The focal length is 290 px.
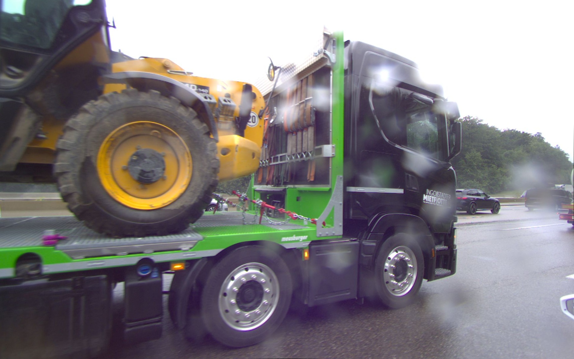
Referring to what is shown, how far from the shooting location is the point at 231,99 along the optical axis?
3459 millimetres

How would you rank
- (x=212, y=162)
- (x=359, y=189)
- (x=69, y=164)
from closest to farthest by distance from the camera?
(x=69, y=164)
(x=212, y=162)
(x=359, y=189)

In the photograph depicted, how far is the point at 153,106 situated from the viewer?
2.42 m

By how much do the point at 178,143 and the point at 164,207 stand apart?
532mm

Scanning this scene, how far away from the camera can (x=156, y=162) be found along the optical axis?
2.45 metres

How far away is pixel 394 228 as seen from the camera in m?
4.02

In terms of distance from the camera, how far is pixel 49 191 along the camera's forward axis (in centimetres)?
206

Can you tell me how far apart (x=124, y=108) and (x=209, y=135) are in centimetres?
88

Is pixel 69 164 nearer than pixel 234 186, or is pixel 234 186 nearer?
pixel 69 164

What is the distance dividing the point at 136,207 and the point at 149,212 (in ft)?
0.32

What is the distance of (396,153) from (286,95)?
1450 millimetres

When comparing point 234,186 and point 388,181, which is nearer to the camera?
point 388,181

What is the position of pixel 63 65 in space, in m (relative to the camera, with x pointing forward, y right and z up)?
(2.68, -2.06, 1.01)

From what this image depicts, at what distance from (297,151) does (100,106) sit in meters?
1.93

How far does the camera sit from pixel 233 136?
11.7 ft

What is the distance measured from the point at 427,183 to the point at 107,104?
12.0 feet

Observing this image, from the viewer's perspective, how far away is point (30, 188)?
2.04 metres

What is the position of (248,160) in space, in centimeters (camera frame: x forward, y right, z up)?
(464, -64, 33)

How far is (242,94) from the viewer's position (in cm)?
362

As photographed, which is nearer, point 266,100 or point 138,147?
point 138,147

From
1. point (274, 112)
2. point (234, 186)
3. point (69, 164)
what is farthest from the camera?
point (234, 186)

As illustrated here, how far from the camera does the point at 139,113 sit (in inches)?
92.5

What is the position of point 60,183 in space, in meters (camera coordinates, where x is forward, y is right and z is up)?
(2.13, -1.65, -0.01)
